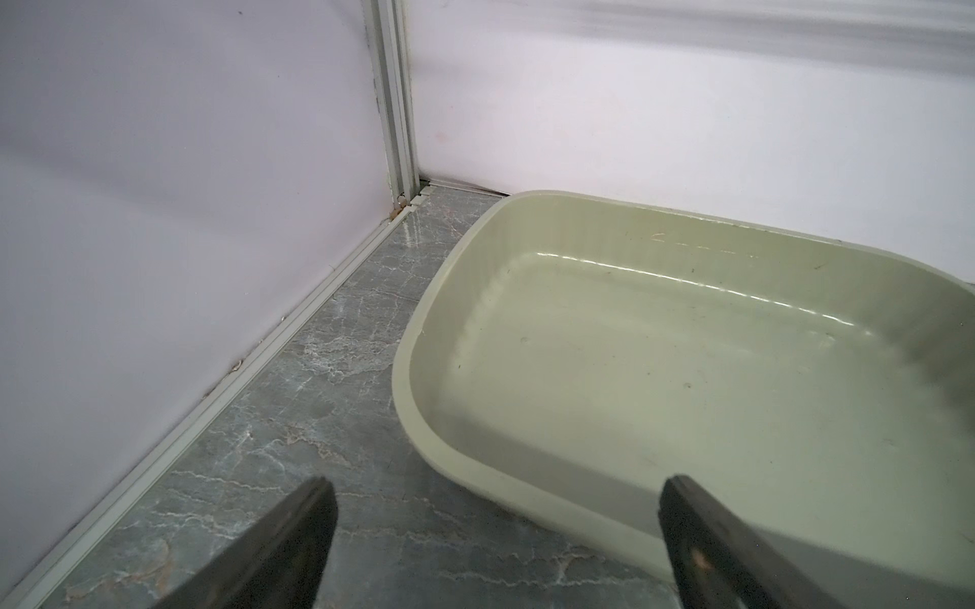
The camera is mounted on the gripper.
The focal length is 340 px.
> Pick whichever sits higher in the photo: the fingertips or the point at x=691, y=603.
the fingertips
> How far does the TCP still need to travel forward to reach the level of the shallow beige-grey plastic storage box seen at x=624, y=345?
0.164 m
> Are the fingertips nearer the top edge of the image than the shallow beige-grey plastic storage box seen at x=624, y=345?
no
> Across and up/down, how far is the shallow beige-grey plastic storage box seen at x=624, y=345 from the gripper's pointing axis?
right by 0.106 m and down by 0.064 m
